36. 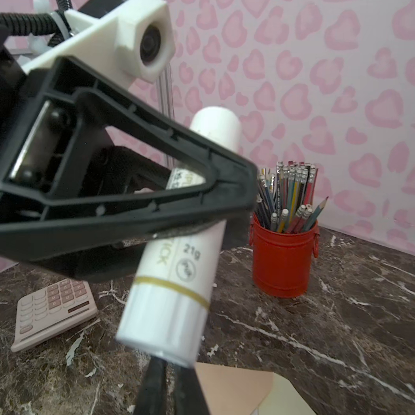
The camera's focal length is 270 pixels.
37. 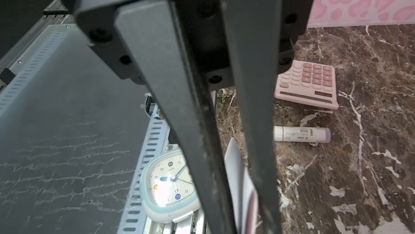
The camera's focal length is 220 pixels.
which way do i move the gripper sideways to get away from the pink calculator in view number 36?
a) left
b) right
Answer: b)
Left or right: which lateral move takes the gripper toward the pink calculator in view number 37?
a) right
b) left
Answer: a)
